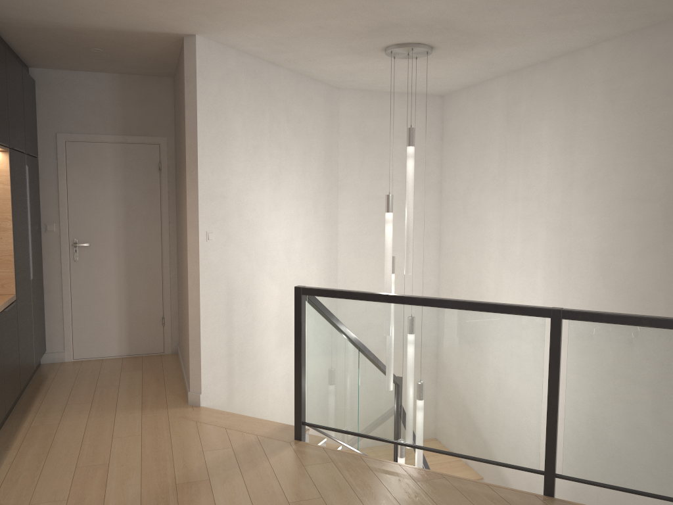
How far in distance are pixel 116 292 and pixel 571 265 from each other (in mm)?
4107

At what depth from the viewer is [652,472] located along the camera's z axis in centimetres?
286

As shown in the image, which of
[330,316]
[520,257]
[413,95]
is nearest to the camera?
[330,316]

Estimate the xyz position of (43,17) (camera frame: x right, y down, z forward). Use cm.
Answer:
(-188, -151, 373)

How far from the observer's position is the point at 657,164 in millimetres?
3813

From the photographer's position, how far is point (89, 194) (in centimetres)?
545

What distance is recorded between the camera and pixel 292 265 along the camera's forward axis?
5.44 meters

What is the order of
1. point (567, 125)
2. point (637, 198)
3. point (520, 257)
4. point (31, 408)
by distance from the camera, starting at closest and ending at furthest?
point (637, 198), point (31, 408), point (567, 125), point (520, 257)

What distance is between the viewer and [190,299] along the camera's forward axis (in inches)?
170

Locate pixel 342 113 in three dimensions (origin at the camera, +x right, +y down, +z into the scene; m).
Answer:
(0.07, -1.47, 6.15)

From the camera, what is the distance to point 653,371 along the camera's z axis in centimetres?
283

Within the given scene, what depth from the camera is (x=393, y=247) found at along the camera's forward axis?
647cm

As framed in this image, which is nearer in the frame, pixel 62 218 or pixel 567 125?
pixel 567 125

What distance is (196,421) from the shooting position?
4074 millimetres

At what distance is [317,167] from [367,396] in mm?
2843

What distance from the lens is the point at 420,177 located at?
650cm

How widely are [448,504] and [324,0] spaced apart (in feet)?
9.36

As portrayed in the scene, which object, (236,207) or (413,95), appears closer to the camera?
(236,207)

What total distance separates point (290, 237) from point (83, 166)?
2041 mm

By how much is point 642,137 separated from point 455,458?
393 centimetres

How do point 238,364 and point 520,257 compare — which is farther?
point 520,257

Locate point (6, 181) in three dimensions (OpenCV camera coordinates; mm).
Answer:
(-2346, -508, 4149)

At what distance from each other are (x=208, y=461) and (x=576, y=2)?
11.3 ft
